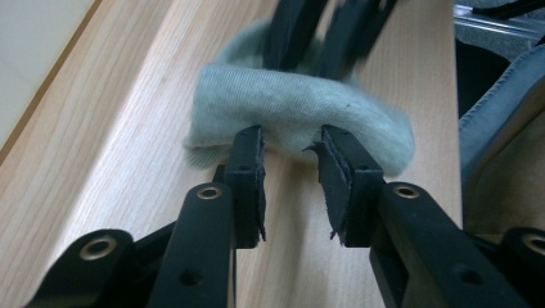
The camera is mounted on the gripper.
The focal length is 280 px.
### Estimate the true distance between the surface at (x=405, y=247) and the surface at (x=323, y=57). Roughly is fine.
Best guess: 68 millimetres.

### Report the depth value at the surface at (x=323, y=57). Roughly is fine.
99 millimetres, roughly.

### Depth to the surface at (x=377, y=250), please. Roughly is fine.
Approximately 76 millimetres.

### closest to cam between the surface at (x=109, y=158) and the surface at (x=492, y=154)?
The nearer one is the surface at (x=109, y=158).

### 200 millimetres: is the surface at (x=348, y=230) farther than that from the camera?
no

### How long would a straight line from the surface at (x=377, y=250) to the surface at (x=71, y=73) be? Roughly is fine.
Straight line: 175 millimetres.

